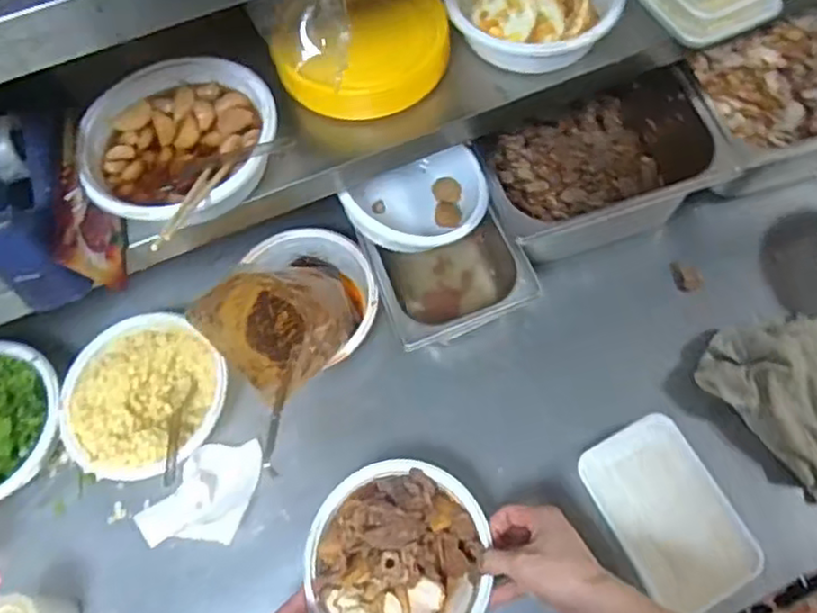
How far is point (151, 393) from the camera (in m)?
0.716
